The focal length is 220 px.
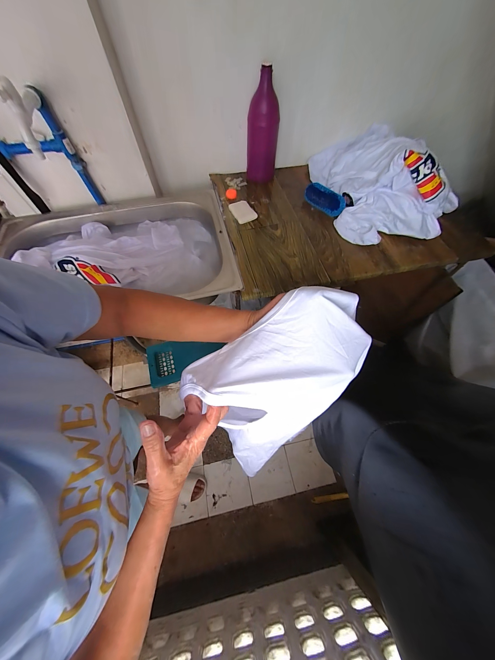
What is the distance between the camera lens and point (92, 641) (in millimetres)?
228

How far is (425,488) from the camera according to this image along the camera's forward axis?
0.320 metres

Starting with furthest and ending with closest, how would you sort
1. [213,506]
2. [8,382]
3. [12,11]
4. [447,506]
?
[213,506], [12,11], [447,506], [8,382]

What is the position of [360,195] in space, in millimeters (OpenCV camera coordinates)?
(308, -365, 607)

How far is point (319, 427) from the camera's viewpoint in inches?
26.68

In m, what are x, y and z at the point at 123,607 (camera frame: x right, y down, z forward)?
(-0.131, 0.292, 0.235)

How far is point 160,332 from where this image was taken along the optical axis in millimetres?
348

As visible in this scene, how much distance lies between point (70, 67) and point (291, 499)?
5.273 ft

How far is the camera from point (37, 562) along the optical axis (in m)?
0.143

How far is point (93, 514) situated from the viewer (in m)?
0.199

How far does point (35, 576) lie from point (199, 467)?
1.062m

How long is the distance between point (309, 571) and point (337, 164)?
1.405 meters

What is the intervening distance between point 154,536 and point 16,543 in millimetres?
171

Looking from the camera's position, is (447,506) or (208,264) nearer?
(447,506)

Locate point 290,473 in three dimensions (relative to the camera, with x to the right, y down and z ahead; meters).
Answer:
(0.204, 0.683, 1.061)

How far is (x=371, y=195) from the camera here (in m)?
0.595

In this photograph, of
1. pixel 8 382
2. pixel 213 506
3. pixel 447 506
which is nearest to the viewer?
pixel 8 382

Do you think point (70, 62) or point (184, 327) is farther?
point (70, 62)

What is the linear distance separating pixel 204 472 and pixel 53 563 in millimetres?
1046

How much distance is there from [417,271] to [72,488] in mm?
997

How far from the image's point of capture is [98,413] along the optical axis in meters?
0.240

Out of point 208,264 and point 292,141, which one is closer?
point 208,264

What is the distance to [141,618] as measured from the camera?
24.2 centimetres
